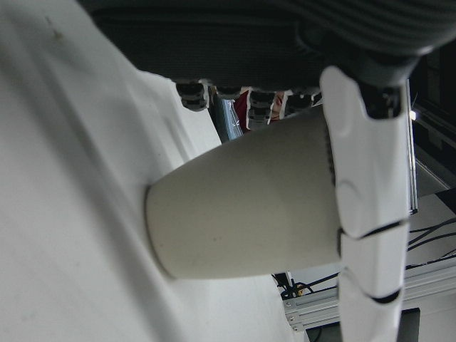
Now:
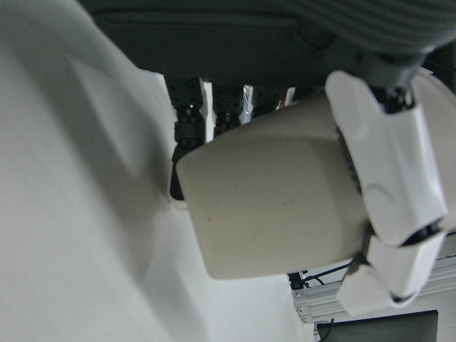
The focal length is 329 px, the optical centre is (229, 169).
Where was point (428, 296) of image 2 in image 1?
[412, 301]
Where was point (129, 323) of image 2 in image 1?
out of view
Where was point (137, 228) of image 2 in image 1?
[154, 303]
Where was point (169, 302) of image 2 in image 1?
out of view
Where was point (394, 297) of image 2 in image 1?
on the gripper
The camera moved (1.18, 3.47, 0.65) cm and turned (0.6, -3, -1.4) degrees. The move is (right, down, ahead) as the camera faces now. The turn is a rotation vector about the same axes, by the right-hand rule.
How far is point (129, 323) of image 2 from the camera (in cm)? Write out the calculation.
Match in image 1: out of view, so can't triangulate
Depth by eye ≈ 11.4 cm
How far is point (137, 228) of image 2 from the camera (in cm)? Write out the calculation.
Match in image 1: (154, 303)
Lens distortion: small
Corrected for the turn = (154, 303) rotated by (-0.6, 3, 1.4) degrees = (168, 304)
Disparity in y = 304 - 228 = 76 px
Pixels from centre = 304 - 169 = 135 px
Depth = (focal length · move down - pixels from centre · move ahead) / disparity = (329 · 3.47 - 135 · 0.65) / 76 = (1141.63 - 87.75) / 76 = 1053.88 / 76 = 13.9 cm
